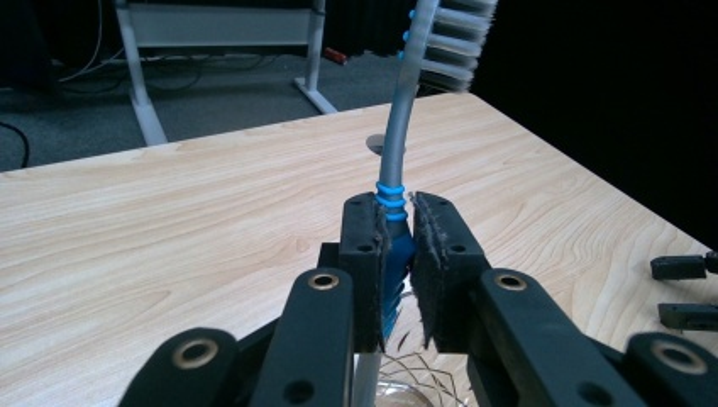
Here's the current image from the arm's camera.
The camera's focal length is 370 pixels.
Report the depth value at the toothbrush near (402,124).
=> It's 3.5 in away.
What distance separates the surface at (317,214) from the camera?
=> 13.5 in from the camera.
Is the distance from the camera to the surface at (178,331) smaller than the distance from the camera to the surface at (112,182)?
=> Yep.
